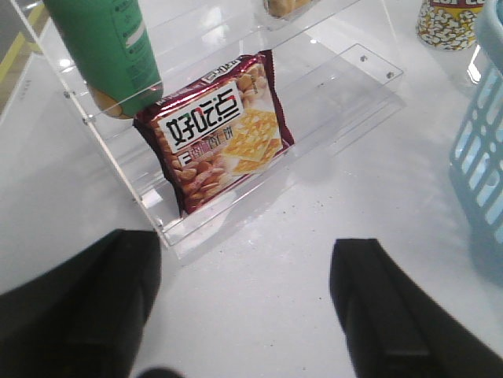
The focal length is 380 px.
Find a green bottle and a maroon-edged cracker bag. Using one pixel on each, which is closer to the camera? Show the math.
Green bottle: pixel (106, 52), depth ~ 30.5 cm
Maroon-edged cracker bag: pixel (216, 130), depth ~ 36.1 cm
Depths: 30.5 < 36.1
Closer: green bottle
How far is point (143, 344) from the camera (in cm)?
34.4
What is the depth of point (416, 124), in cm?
47.1
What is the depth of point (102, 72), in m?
0.320
